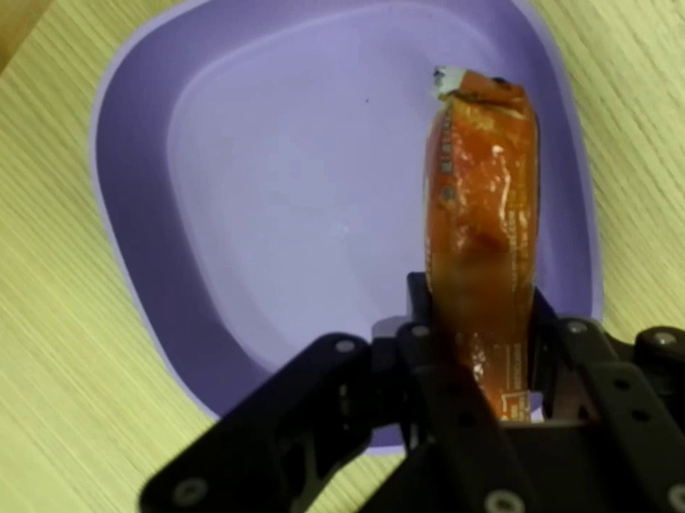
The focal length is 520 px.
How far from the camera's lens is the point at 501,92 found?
13.7cm

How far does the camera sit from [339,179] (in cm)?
21.2

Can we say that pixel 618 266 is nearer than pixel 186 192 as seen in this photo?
Yes

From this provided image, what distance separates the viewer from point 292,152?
0.704 ft

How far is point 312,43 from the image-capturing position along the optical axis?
197mm

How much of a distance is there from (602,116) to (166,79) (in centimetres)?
16.5

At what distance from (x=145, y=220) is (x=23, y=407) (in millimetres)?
174

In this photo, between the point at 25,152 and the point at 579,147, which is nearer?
the point at 579,147

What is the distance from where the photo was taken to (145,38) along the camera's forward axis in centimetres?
18.6

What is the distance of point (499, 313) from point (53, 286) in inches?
9.47

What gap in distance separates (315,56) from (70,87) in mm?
118

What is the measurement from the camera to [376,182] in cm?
20.8

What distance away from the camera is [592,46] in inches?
6.79

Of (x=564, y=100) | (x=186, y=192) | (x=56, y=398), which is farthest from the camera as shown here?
(x=56, y=398)

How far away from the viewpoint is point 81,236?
0.871 ft

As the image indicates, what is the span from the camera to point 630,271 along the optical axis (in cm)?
19.2

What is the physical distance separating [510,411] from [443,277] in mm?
44

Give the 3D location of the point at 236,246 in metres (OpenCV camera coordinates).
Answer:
(-0.047, -0.004, 0.237)

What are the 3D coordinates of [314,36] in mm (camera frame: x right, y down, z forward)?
(-10, -83, 196)

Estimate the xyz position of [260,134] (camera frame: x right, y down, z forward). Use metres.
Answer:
(-0.033, -0.050, 0.216)

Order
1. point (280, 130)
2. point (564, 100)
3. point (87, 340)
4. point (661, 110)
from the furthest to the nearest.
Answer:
1. point (87, 340)
2. point (280, 130)
3. point (661, 110)
4. point (564, 100)

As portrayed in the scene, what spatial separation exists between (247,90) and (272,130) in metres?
0.018

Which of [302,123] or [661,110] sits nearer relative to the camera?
[661,110]
